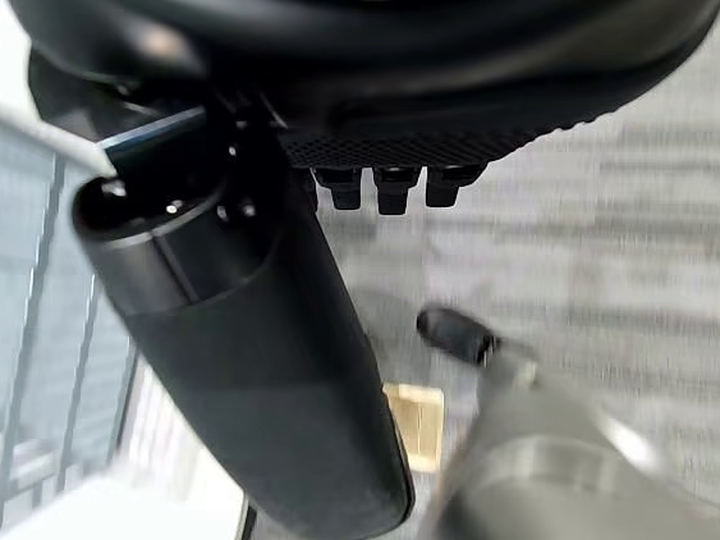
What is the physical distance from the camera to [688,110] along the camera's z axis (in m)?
0.579

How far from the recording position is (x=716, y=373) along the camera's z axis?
1.801 ft

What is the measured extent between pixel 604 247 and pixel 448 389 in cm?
33.5

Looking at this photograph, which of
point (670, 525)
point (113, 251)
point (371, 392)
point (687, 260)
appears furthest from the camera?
point (687, 260)

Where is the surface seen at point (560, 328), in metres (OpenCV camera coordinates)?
(0.320, 0.093, 0.604)

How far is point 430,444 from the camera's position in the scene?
62.8 cm

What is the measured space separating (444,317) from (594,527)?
1.687ft

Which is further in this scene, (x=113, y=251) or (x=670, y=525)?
(x=670, y=525)

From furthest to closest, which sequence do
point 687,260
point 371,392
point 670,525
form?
point 687,260
point 670,525
point 371,392

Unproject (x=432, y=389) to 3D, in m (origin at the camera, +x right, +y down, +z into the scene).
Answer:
(0.125, 0.205, 0.649)

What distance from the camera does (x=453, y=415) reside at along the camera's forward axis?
63.4cm

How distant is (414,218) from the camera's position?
678mm

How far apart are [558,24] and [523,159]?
653 millimetres

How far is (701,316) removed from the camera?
1.833 ft

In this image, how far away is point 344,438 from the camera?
0.073m

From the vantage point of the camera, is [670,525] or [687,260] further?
[687,260]

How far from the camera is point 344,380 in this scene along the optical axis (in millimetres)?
70

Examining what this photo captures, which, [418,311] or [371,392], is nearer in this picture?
[371,392]

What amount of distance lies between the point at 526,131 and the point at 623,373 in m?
0.659

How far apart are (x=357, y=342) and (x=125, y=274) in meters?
0.040

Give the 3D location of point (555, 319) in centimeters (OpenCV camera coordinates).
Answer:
(31.3, 7.9, 60.7)

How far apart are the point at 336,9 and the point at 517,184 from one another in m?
0.654

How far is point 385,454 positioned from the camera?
3.28 inches
